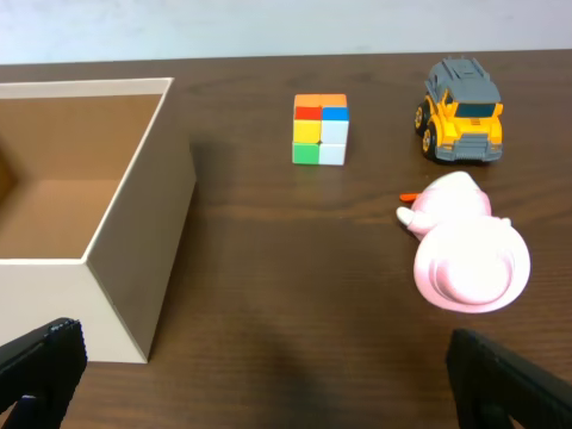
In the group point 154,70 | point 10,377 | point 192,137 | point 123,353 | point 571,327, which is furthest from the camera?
point 154,70

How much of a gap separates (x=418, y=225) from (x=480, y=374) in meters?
0.208

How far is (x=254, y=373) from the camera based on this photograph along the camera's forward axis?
9.11 inches

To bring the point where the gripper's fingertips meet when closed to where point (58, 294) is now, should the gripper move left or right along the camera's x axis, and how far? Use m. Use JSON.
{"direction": "left", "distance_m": 0.102}

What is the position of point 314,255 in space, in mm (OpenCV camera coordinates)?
(21, 31, 297)

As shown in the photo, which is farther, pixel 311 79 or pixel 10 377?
pixel 311 79

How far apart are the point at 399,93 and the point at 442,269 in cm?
30.3

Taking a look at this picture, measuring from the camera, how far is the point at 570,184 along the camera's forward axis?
1.152 feet

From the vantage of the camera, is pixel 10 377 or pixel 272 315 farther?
pixel 272 315

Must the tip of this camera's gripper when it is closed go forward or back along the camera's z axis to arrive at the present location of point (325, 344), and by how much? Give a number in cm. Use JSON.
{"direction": "forward", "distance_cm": 15.0}

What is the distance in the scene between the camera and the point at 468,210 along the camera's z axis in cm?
26.8

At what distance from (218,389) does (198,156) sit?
0.238 m

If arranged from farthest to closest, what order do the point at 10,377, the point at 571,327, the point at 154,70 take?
the point at 154,70
the point at 571,327
the point at 10,377

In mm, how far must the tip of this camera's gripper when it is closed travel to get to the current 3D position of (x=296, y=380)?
149

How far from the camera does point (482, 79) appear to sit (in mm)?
352

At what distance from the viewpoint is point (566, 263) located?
0.947 ft

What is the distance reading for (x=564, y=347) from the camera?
24.3 cm

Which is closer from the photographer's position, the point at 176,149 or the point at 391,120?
the point at 176,149

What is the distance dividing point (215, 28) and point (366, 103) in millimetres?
260

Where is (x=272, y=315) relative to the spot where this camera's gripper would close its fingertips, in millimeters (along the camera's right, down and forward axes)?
(-3, 33, 166)

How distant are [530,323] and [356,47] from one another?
1.488 ft

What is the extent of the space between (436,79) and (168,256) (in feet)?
0.984

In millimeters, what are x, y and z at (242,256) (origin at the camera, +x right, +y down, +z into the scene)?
(-34, 32, 297)

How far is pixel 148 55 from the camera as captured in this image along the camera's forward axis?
22.93 inches

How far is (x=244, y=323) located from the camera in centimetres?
25.5

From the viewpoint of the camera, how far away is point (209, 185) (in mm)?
358

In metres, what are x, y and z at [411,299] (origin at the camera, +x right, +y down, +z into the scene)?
(0.085, 0.058, 0.268)
